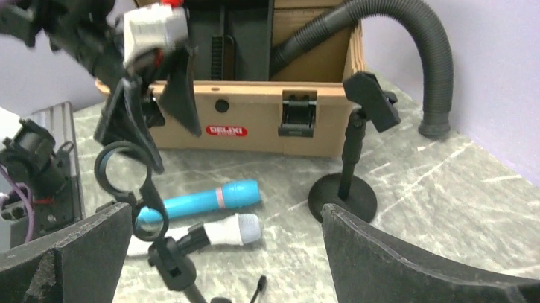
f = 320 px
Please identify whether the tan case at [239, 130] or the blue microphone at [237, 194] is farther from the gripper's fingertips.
the tan case
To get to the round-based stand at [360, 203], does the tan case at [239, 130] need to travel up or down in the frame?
down
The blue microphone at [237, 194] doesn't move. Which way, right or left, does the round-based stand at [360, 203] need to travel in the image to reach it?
left
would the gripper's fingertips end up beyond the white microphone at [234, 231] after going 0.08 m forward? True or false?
false
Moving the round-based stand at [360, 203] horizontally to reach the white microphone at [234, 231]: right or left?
left
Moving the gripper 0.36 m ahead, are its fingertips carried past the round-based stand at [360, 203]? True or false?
true
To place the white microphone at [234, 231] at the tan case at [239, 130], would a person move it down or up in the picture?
up
